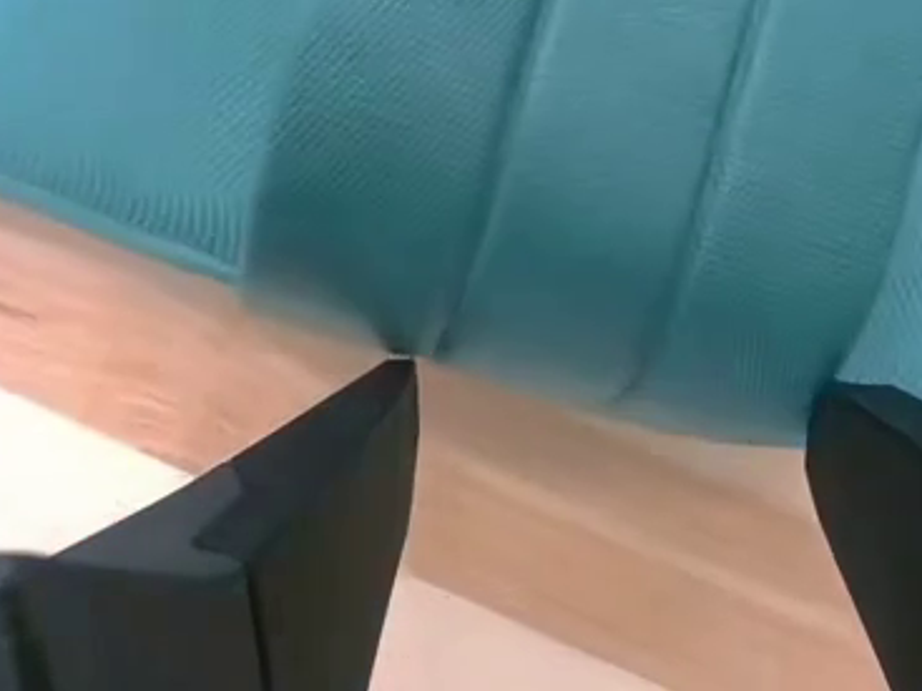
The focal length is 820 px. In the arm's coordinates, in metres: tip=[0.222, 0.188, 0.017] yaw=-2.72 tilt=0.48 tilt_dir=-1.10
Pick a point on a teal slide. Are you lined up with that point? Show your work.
Teal slide: pixel (677, 101)
Where the gripper would land: (608, 384)
Error right in the image ≈ 0.007 m
Error up in the image ≈ 0.034 m
Image right, in the arm's axes = (cos(yaw), sin(yaw)) = (cos(-2.72), sin(-2.72)) = (-0.912, -0.409)
Image up, in the arm's axes = (-sin(yaw), cos(yaw)) = (0.409, -0.912)
Move = error right * image right + error up * image up = 0.007 * (-0.912, -0.409) + 0.034 * (0.409, -0.912) = (0.008, -0.034) m
Goal = tip + move = (0.222, 0.188) + (0.008, -0.034) = (0.230, 0.154) m
Distance to move = sqrt(0.008^2 + (-0.034)^2) = 0.035 m
Lined up (within 0.02 m)? 0.035 >= 0.02, so no
